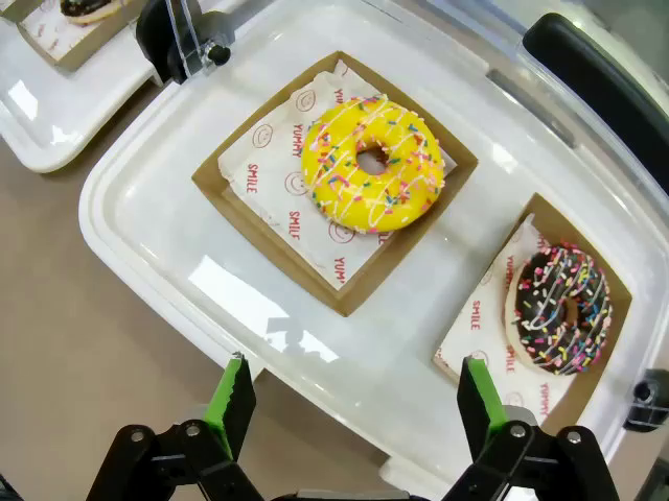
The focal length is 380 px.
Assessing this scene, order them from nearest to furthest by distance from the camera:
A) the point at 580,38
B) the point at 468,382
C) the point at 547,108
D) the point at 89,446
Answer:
the point at 580,38 < the point at 468,382 < the point at 89,446 < the point at 547,108

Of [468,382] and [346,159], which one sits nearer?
[468,382]

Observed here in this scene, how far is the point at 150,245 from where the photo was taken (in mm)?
239

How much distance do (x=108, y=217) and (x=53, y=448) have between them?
0.189 metres

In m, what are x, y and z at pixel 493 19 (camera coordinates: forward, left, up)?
(0.293, -0.148, 0.231)

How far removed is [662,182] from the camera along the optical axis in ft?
0.250

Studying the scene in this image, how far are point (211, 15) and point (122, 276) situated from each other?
184 millimetres

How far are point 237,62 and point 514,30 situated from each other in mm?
260

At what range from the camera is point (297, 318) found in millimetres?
244

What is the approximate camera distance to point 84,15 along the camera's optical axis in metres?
0.246

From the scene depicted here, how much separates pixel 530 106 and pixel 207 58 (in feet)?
0.853

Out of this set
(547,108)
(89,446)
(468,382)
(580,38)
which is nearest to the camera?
(580,38)

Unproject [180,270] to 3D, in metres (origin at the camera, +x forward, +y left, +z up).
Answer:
(0.240, 0.107, -0.008)

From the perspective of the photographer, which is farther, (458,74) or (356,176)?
(458,74)

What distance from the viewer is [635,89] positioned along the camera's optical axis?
67 mm

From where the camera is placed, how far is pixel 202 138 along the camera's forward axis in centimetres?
25.7

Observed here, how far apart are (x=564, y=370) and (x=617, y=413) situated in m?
0.103

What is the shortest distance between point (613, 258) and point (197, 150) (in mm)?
356

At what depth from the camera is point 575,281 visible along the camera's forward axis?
9.08 inches

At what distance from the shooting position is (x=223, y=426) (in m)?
0.100

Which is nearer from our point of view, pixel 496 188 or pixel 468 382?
pixel 468 382

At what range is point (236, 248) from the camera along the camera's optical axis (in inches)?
9.73

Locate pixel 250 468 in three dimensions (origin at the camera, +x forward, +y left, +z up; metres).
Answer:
(0.227, 0.061, -0.143)
